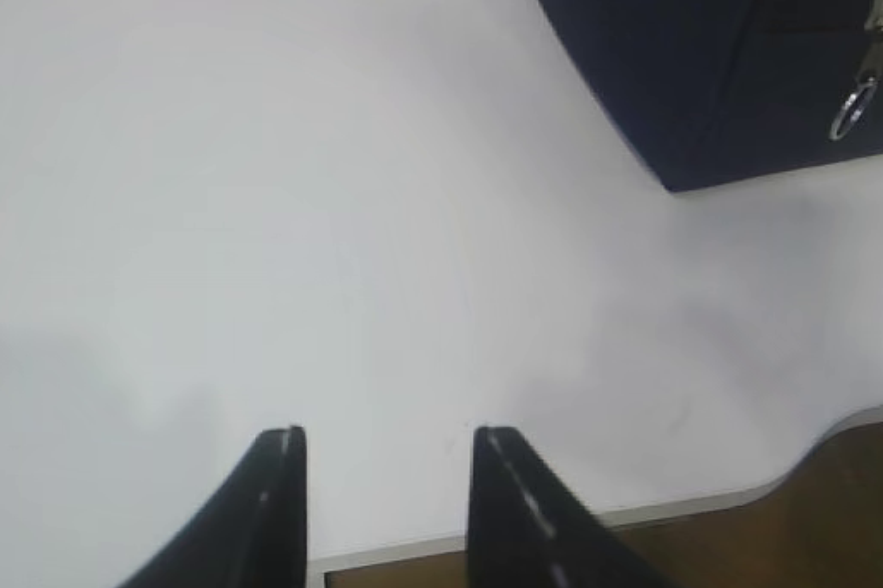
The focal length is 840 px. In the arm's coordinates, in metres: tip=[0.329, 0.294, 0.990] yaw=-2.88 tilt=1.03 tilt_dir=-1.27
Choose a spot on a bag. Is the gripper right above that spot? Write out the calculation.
Bag: at (732, 21)
Where the gripper would land: below the image
Error right in the image: about 0.136 m
Error up in the image: about 0.242 m
Image right, in the arm's axes = (cos(yaw), sin(yaw)) = (cos(-2.88), sin(-2.88)) = (-0.966, -0.259)
Image up, in the arm's axes = (-sin(yaw), cos(yaw)) = (0.259, -0.966)
Move = error right * image right + error up * image up = 0.136 * (-0.966, -0.259) + 0.242 * (0.259, -0.966) = (-0.069, -0.269) m
Goal = tip + move = (0.329, 0.294) + (-0.069, -0.269) = (0.260, 0.025) m
Distance to move = sqrt((-0.069)^2 + (-0.269)^2) = 0.278 m
Lined up (within 0.02 m)? 0.278 >= 0.02, so no
